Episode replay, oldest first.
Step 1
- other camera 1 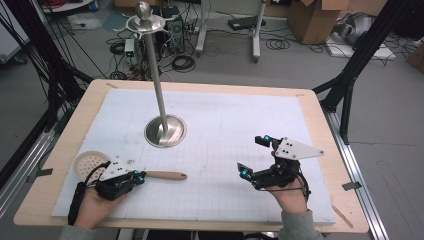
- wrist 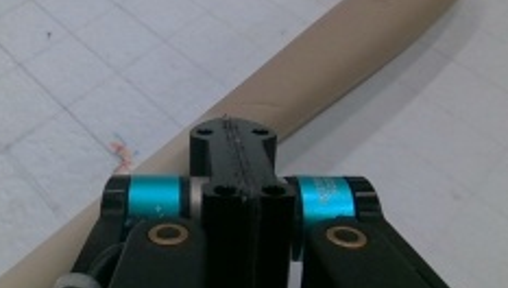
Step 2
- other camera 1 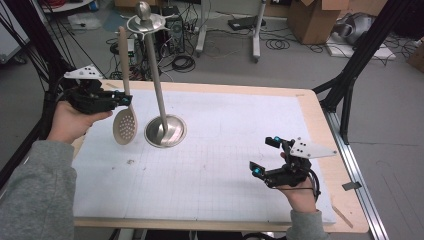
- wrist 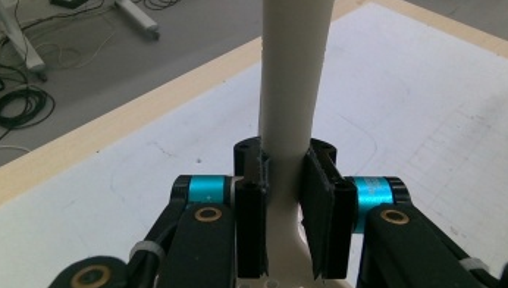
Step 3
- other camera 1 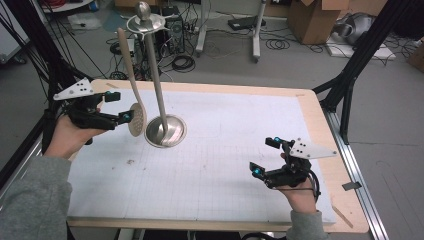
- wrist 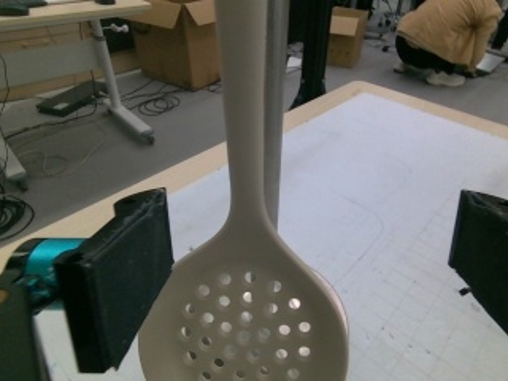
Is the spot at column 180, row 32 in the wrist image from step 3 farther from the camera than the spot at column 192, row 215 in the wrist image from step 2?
Yes.
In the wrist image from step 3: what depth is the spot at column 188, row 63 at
2174 mm.
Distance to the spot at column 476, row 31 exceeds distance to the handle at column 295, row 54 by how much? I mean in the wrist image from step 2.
539 mm.
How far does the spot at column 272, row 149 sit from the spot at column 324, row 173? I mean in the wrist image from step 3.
301 mm.
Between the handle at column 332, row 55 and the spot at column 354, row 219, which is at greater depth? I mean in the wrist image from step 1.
The handle at column 332, row 55.
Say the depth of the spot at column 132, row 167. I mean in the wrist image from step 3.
1596 mm.
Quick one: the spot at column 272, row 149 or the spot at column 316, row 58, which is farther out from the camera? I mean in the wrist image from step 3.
The spot at column 316, row 58.
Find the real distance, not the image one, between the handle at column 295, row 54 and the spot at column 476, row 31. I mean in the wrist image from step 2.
711 mm.
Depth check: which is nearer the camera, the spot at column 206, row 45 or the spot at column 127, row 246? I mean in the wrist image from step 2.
The spot at column 127, row 246.
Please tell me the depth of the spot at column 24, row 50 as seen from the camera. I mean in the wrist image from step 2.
1440 mm.
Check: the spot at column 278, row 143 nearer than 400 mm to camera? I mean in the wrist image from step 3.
Yes.
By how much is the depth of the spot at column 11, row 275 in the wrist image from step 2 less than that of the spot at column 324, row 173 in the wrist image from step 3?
200 mm.
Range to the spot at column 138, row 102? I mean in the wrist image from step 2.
445 mm.
